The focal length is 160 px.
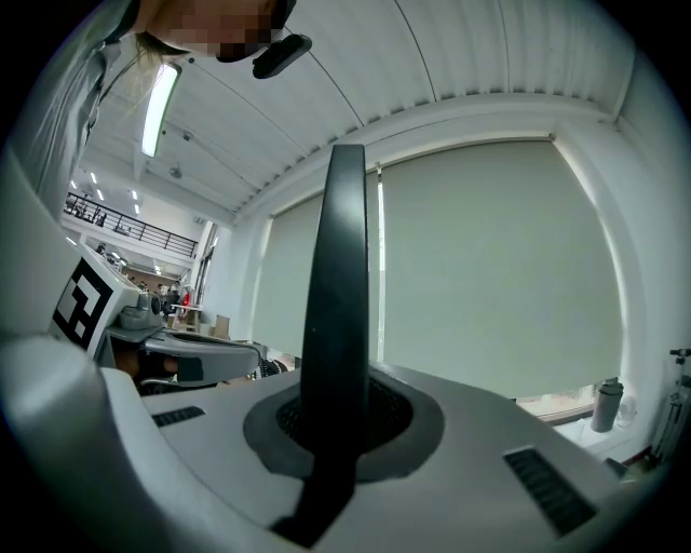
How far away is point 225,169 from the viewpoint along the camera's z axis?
1746 mm

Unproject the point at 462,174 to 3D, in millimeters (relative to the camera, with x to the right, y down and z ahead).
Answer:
(922, -838, 1025)

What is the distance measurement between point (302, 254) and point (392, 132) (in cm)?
153.9

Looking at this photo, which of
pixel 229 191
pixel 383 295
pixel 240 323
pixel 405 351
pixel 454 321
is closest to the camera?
pixel 454 321

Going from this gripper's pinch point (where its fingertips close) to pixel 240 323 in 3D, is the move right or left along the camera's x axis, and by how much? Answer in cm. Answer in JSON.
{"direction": "left", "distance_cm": 143.4}

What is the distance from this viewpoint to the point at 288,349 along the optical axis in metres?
1.548

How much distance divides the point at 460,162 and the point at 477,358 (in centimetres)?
149.4

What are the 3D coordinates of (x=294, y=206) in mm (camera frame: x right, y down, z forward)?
(-751, -999, 2111)

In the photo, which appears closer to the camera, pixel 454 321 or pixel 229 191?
pixel 454 321

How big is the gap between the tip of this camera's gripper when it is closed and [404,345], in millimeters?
1058

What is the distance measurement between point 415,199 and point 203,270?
7.155 meters

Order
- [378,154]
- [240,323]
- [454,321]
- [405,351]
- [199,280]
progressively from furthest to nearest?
[199,280] → [240,323] → [378,154] → [405,351] → [454,321]

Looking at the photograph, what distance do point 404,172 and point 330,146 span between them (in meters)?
0.882

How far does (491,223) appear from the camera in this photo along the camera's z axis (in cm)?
86.5

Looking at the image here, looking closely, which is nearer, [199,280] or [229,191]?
[229,191]

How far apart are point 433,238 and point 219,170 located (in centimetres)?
286.0

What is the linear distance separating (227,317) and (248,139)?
2.437 m

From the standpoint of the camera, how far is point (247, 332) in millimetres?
1974

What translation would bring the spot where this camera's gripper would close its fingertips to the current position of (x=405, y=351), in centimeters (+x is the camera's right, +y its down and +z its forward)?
(38.6, 43.1, 89.0)

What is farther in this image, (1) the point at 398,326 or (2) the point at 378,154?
(2) the point at 378,154

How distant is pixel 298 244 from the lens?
6.025 feet

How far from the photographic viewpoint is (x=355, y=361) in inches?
2.74

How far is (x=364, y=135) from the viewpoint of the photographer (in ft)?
4.265

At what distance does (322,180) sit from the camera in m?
1.723

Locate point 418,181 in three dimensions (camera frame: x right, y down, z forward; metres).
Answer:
(0.604, -0.830, 1.224)

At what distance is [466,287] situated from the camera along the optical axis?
0.890m

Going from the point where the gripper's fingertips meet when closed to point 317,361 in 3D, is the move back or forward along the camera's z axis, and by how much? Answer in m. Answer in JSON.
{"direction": "back", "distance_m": 0.038}
